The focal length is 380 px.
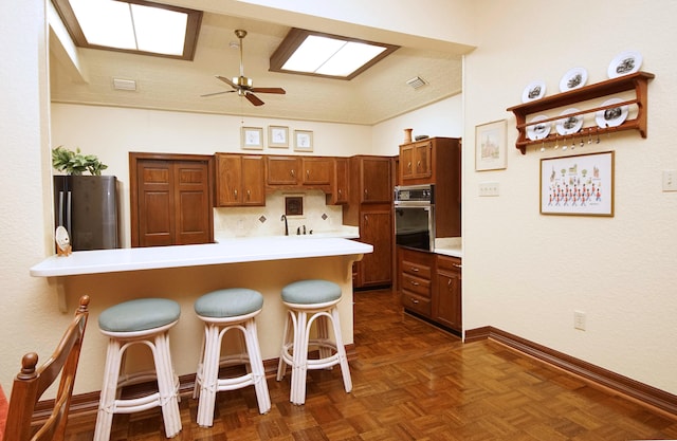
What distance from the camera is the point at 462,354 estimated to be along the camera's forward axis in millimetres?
2918

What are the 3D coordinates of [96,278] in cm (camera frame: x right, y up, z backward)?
(-142, -34, -223)

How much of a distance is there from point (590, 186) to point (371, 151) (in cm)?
410

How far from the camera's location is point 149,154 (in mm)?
4871

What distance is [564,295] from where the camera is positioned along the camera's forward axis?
102 inches

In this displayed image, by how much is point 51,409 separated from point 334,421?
5.27 ft

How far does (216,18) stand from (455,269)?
325cm

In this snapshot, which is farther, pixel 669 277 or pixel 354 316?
pixel 354 316

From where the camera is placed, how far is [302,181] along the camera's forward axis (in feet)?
17.8

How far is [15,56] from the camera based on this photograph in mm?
2014

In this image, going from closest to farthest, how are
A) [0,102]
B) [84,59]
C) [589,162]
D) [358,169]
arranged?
[0,102], [589,162], [84,59], [358,169]

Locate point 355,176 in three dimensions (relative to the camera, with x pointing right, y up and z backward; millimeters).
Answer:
(254, 647, -5535)

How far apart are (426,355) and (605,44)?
238cm

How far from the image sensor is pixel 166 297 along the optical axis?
2395mm

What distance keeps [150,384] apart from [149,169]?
131 inches

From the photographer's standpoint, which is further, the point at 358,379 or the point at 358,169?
the point at 358,169

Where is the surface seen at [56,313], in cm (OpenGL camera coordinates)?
(-160, -53, -216)

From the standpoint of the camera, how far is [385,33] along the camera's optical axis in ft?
9.52

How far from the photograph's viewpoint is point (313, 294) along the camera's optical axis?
2318 millimetres

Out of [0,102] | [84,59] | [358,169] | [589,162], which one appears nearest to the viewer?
[0,102]

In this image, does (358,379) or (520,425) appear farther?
(358,379)

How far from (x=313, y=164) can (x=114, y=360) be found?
3.97 m

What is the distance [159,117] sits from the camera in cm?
492
